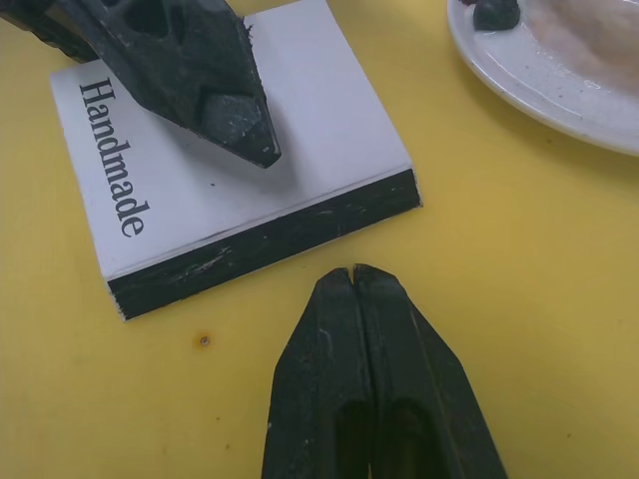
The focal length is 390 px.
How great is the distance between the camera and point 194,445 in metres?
0.09

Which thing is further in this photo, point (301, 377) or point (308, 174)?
point (308, 174)

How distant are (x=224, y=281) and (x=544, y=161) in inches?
3.94

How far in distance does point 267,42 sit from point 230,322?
0.281 ft

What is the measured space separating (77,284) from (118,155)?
0.116 feet

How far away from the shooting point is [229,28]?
82mm

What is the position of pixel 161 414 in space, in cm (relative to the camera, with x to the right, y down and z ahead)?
(-3.7, 4.2, 9.1)

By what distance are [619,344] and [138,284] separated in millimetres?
116

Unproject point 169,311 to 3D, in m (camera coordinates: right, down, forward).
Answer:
(-0.037, 0.019, 0.097)

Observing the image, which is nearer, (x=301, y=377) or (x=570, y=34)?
(x=301, y=377)

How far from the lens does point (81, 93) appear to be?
4.60 inches

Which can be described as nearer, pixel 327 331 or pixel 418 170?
pixel 327 331

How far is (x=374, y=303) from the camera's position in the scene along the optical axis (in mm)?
75

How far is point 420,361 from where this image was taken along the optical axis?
64 millimetres

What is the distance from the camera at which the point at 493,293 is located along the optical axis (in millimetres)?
100

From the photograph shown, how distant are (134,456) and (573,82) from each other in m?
0.15

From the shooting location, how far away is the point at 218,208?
0.10 metres

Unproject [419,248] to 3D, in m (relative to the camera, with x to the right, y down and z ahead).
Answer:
(0.027, 0.003, 0.107)

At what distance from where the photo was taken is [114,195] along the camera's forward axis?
0.327 ft

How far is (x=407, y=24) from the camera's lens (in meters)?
0.14
